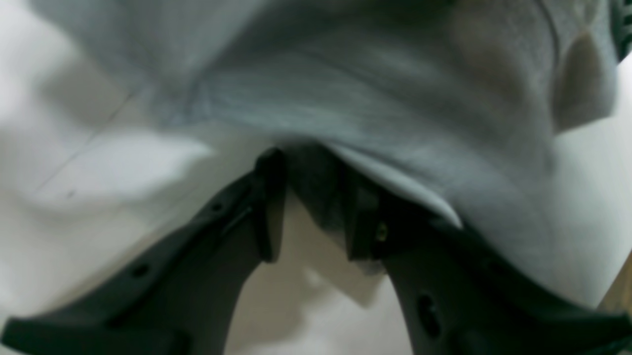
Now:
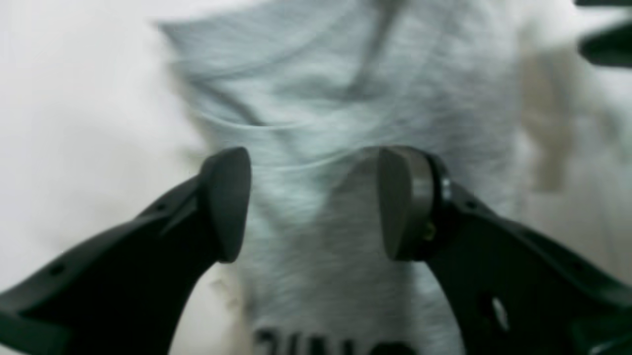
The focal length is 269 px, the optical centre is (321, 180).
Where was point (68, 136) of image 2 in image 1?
out of view
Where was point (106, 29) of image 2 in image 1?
out of view
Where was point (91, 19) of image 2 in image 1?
out of view
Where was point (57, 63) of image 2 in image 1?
out of view
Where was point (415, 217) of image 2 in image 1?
on the gripper
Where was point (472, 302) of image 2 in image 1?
on the gripper
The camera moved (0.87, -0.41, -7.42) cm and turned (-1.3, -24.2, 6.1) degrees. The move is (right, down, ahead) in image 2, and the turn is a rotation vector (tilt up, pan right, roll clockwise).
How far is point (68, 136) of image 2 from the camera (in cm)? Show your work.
Same point in image 1: out of view, so can't triangulate
Estimated depth ≈ 22.8 cm
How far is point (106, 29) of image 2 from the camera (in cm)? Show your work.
Same point in image 1: out of view, so can't triangulate
Estimated depth ≈ 21.0 cm
